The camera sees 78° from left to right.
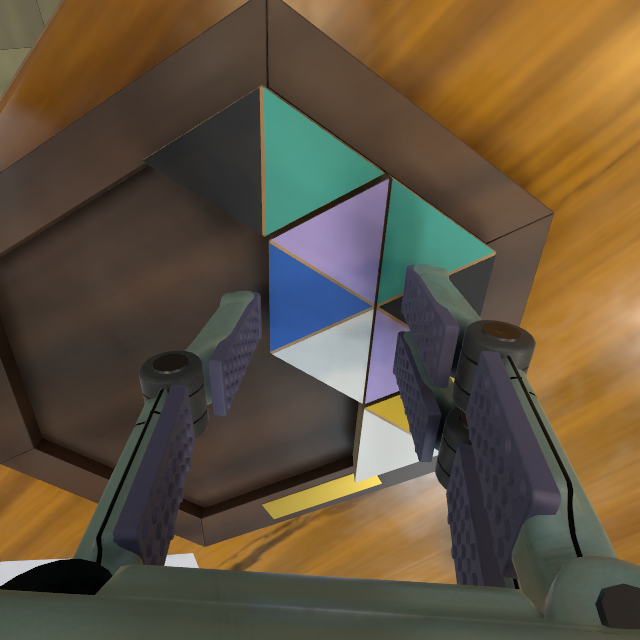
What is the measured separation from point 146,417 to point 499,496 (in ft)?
0.23

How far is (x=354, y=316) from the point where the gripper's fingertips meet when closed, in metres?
0.03

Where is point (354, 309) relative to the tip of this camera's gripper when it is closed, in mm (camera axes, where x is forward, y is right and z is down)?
(28, 11, -11)

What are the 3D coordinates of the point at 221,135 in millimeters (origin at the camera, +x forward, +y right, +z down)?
(131, -33, -62)

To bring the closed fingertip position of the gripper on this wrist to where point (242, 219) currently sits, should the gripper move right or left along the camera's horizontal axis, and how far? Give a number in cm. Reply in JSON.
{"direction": "left", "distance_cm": 3.1}

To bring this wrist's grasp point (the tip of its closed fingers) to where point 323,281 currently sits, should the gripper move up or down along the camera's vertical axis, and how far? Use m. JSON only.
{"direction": "up", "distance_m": 0.022}

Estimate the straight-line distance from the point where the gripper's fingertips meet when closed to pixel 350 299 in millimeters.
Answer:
31

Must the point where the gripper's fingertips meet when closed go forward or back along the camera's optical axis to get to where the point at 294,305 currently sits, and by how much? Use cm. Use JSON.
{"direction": "forward", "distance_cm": 2.8}

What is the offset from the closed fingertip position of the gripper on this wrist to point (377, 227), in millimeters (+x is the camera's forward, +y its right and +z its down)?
(13, 18, -41)

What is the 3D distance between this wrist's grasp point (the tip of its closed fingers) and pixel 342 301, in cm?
3.1

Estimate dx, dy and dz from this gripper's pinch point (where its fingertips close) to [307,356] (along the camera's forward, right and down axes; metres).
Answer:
(0.038, -0.008, 0.009)

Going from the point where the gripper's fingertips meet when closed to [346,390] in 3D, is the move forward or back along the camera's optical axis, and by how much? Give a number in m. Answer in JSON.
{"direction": "forward", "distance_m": 0.046}

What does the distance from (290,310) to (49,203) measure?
0.341 feet

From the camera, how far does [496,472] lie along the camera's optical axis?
0.06 meters

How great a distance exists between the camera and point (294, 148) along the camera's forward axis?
0.434 ft

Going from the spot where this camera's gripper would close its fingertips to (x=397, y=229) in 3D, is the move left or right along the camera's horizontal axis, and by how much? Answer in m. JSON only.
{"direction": "right", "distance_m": 0.025}

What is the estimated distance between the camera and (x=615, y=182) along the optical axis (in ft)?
0.54

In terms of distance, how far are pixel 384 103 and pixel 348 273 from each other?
0.198 feet

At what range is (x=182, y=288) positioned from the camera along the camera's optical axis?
0.584 ft

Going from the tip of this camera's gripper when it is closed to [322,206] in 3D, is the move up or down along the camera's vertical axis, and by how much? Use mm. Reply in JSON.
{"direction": "up", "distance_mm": 51}
